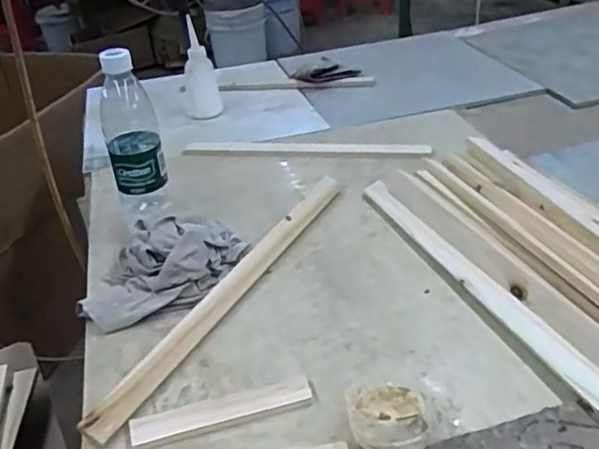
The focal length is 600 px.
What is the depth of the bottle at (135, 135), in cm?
71.9
